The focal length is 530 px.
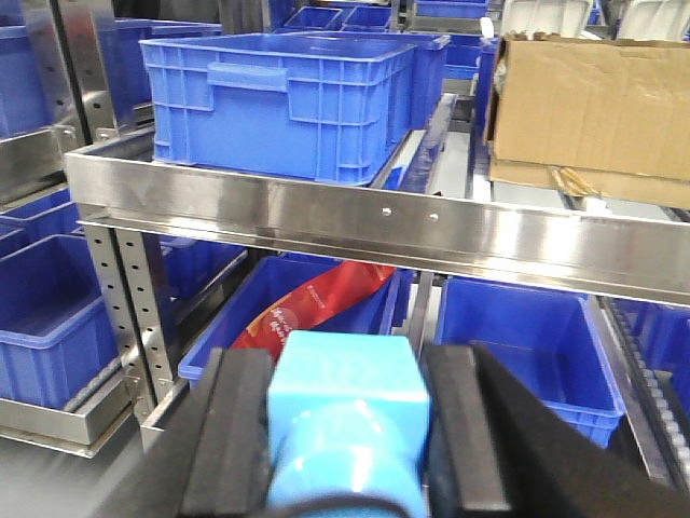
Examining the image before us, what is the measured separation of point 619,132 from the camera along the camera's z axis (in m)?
0.70

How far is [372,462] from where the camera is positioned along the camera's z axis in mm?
86

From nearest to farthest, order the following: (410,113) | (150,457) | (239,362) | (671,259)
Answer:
(150,457) < (239,362) < (671,259) < (410,113)

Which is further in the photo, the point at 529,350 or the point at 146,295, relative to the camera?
the point at 529,350

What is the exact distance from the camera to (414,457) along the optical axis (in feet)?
0.31

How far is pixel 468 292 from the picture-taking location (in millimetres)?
1449

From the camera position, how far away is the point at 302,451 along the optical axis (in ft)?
0.29

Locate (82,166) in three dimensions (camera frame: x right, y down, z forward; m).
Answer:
(-0.355, -0.104, 0.740)

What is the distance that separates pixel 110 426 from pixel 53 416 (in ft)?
0.35

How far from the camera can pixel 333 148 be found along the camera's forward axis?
70.0 cm

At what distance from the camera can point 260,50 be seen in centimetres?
108.3

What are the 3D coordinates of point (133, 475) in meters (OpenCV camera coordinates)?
(-0.030, 0.033, 0.077)

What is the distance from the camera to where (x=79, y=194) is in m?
0.77

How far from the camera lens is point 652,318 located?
1196mm

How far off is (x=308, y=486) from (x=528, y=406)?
3.8 centimetres

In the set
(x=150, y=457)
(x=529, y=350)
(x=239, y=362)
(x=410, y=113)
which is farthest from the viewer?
(x=529, y=350)

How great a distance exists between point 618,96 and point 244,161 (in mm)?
500

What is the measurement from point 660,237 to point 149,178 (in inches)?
24.72

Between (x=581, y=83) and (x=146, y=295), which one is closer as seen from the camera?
(x=581, y=83)

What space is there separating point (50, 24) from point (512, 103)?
682 mm

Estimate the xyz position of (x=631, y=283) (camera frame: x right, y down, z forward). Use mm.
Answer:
(335, 47, 629)

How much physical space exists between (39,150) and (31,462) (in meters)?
0.75

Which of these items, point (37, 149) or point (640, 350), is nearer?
point (37, 149)
